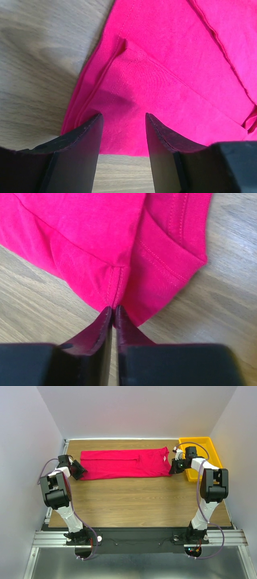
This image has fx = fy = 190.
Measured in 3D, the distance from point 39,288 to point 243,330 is 0.200 meters.
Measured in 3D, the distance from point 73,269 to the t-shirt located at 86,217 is 0.044 meters.
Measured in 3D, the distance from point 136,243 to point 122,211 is 0.026 meters.
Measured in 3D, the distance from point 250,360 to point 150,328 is 0.082 meters.
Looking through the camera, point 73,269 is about 0.157 meters away.
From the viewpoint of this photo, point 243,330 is 0.149 meters away.
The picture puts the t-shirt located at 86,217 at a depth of 0.152 meters.
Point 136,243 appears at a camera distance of 0.147 meters.
